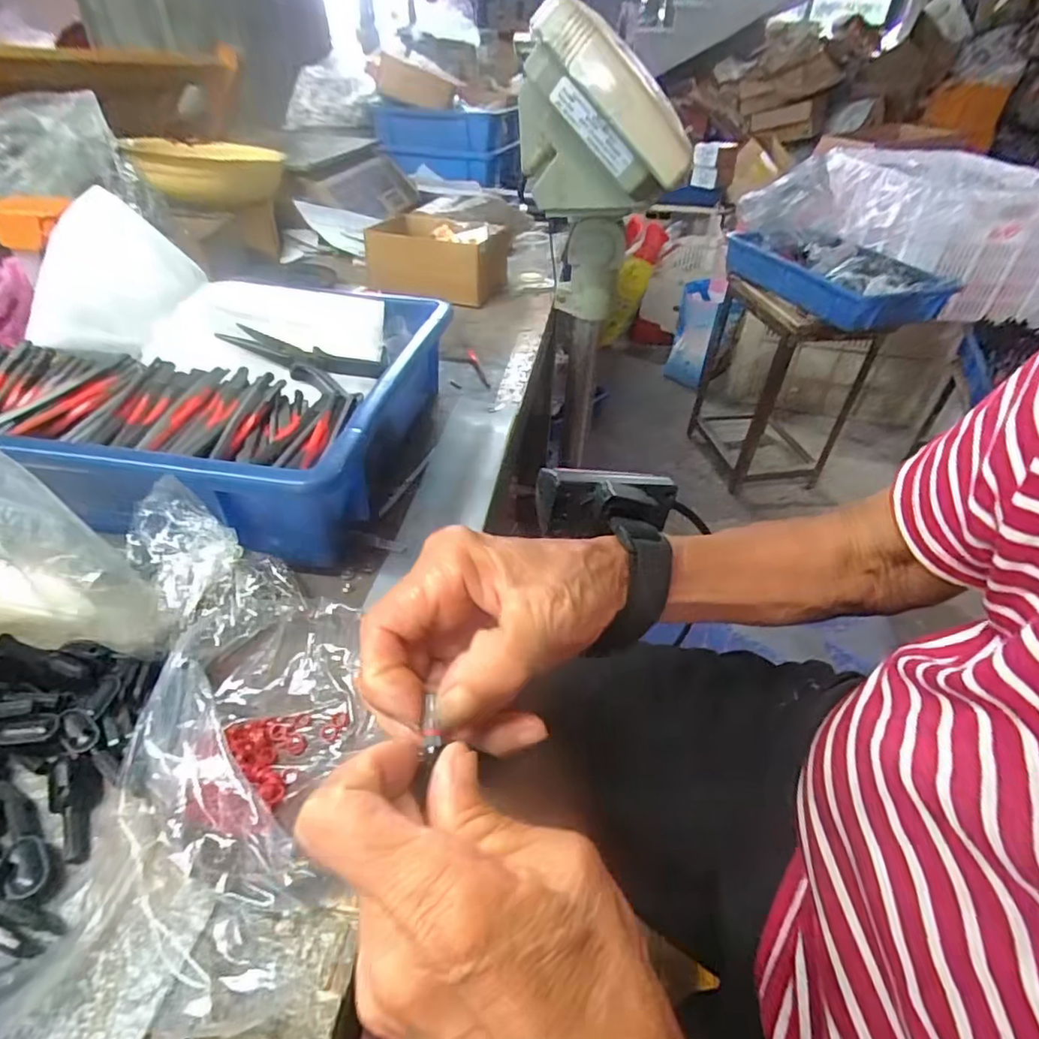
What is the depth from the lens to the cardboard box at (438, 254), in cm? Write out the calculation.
Edges: (364, 247), (507, 270)
True span across the line of sight ≈ 17.9 cm
Span in pixels = √((507 − 364)² + (270 − 247)²) = 145 px
Focal length ≈ 570 px
Distance = focal length × true span ÷ span in pixels = 570 × 17.9 ÷ 145 = 70.4 cm
